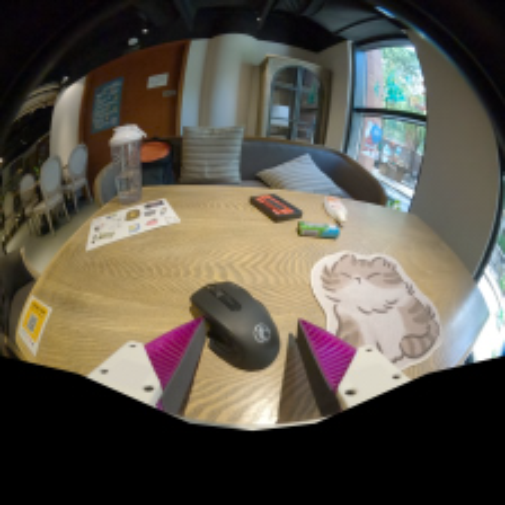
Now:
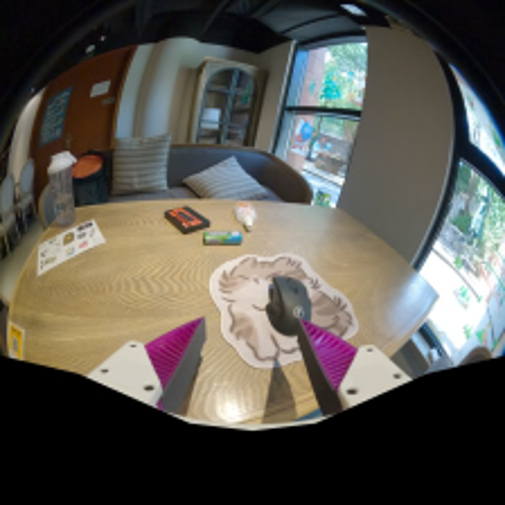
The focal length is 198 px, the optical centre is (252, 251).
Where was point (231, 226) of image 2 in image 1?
[323, 219]
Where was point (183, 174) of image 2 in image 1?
[257, 168]
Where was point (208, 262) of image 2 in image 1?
[306, 254]
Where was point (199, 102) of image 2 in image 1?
[267, 98]
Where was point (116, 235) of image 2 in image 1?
[193, 216]
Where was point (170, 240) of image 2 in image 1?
[259, 226]
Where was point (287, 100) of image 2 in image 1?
[354, 100]
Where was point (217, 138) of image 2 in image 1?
[287, 135]
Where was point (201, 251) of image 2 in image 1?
[297, 242]
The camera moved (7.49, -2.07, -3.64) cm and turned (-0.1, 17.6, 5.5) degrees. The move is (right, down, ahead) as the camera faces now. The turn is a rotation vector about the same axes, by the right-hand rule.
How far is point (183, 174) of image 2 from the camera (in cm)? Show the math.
Match in image 1: (257, 168)
Lens distortion: too large to triangulate
Estimated depth: about 133.7 cm
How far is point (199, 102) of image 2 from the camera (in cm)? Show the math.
Match in image 1: (267, 98)
Lens distortion: too large to triangulate
Estimated depth: about 168.3 cm
